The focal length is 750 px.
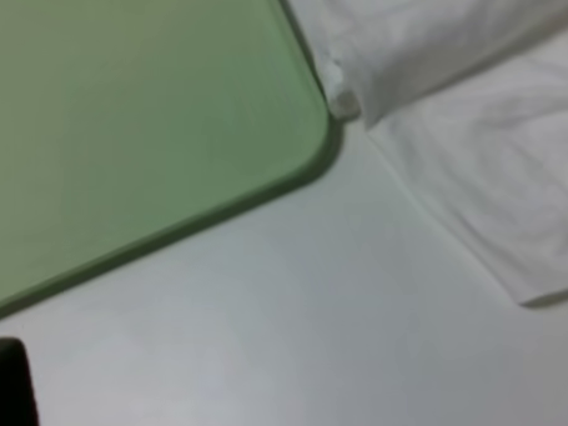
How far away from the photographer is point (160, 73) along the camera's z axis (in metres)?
0.459

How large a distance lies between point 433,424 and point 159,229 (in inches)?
6.86

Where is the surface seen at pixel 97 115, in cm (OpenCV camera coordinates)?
(-11.1, -5.8, 45.7)

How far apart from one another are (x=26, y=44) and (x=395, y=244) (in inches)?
10.56

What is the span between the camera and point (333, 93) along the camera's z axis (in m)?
0.409

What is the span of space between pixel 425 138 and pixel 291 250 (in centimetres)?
9.5

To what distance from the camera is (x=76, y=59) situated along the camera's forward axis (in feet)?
1.558

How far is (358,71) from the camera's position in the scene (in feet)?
1.292

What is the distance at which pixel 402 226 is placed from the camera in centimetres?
40.0

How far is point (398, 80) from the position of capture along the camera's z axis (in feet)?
1.326

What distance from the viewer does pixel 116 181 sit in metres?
0.438

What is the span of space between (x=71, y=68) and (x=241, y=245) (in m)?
0.163

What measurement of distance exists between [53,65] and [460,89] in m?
0.249

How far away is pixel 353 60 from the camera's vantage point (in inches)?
15.45

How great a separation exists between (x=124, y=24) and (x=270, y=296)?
0.662ft

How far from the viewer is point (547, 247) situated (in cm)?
37.6

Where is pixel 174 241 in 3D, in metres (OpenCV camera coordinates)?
(-0.061, 0.016, 0.422)

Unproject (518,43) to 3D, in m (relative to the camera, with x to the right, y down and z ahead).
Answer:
(0.129, -0.093, 0.411)
